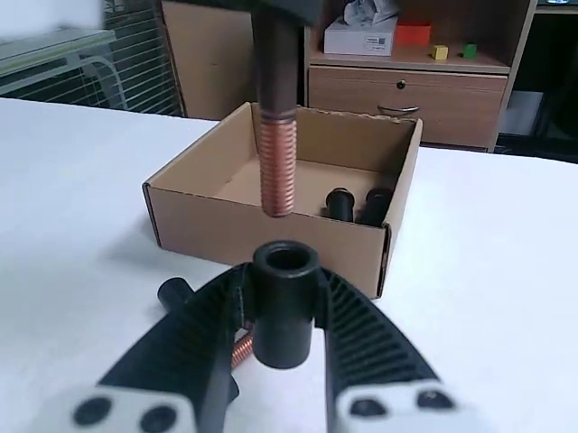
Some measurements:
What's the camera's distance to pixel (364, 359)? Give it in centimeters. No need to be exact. That's 9 cm.
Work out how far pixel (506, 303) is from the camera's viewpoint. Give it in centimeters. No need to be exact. Looks like 24 cm.
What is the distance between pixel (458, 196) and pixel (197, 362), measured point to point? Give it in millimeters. It's about 302 mm.
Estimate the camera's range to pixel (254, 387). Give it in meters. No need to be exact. Approximately 0.20 m.
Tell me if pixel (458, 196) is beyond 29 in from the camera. nope
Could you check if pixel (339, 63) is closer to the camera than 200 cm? yep
